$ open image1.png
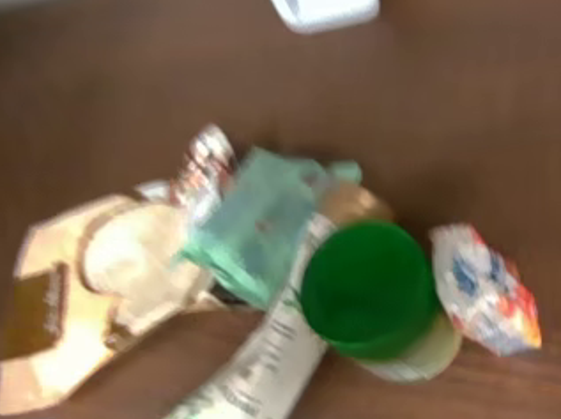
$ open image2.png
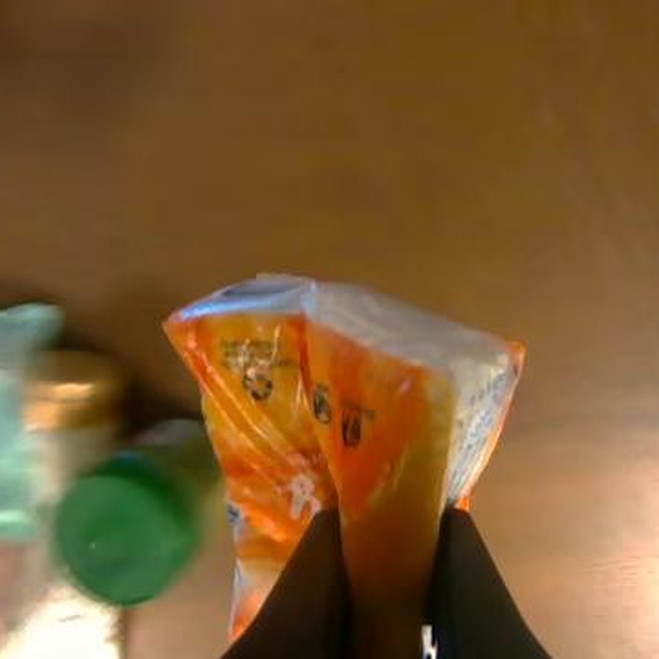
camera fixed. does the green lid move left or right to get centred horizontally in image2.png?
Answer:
right
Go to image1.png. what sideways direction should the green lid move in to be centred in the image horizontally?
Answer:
left
